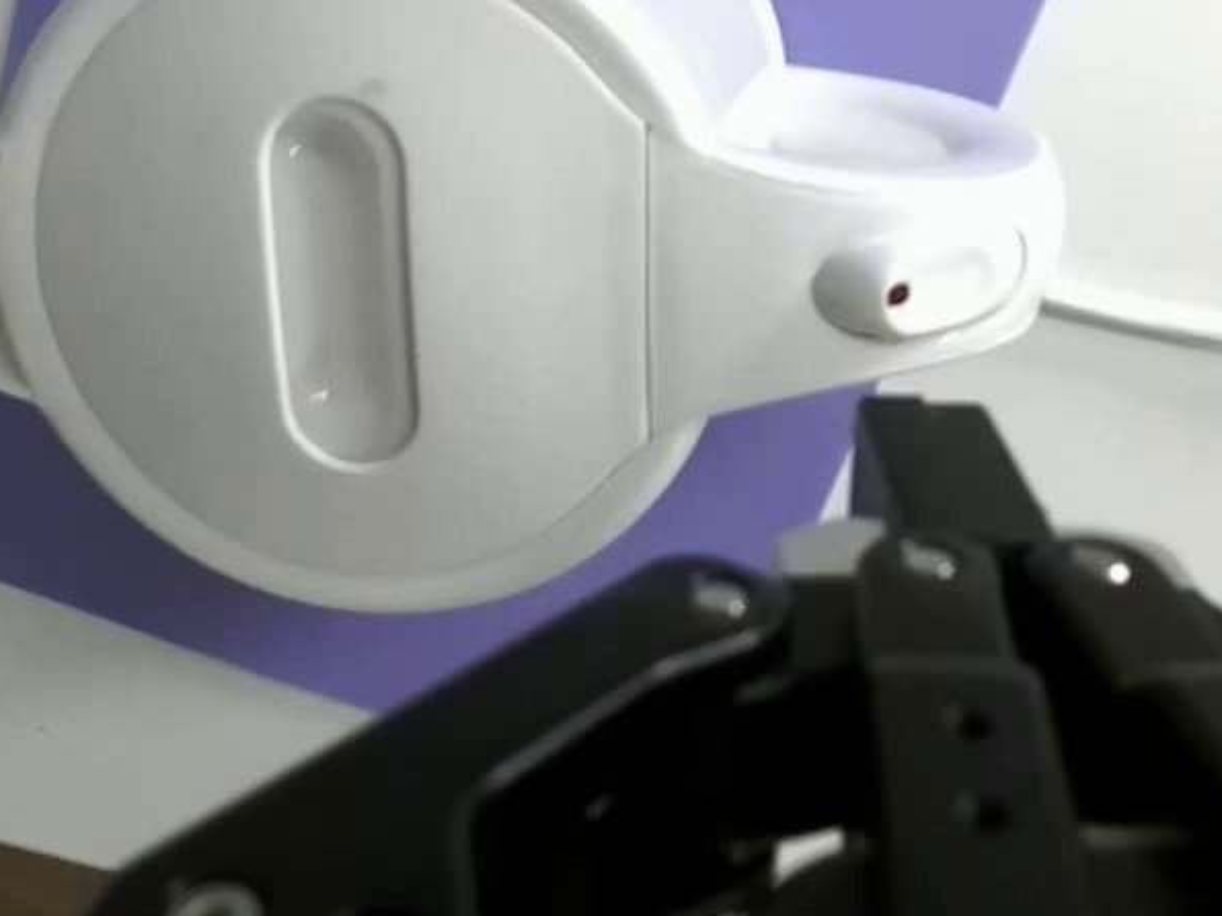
Operator: In a mirror-image copy of the picture, is the white electric kettle farther right than the small white button at [910, 284]?
Robot: yes
Operator: Turned a quarter turn clockwise, would the white electric kettle sit above the small white button at [910, 284] in the picture?
Robot: yes
